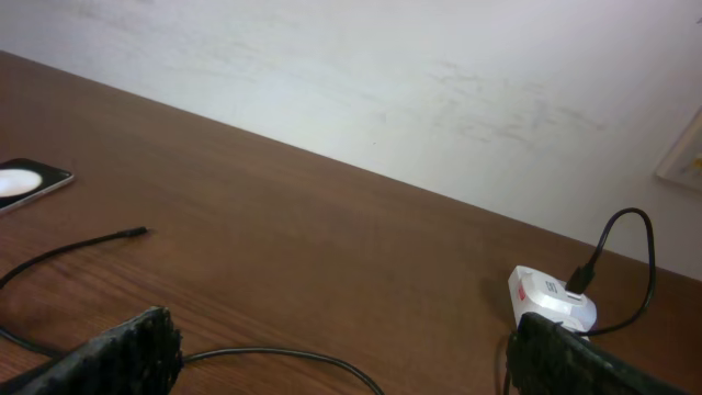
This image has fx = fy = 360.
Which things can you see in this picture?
A brown tabletop, black cables, a small white plug adapter, a flat dark object with a white round patch, a pale wall and two dark gripper fingers.
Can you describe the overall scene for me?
A brown surface sits against a pale, slightly marked wall. A white adapter with a black cable plugged into it is on the right, while a loose cable end and a flat dark object lie on the left. Two dark gripper fingers reach in from the bottom edge.
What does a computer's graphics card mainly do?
It renders images for the display.
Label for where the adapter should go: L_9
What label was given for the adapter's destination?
The label given is L_9.
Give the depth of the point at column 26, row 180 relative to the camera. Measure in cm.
38.1
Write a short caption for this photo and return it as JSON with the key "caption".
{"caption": "Black cables and a white adapter on a brown table beside a pale wall"}
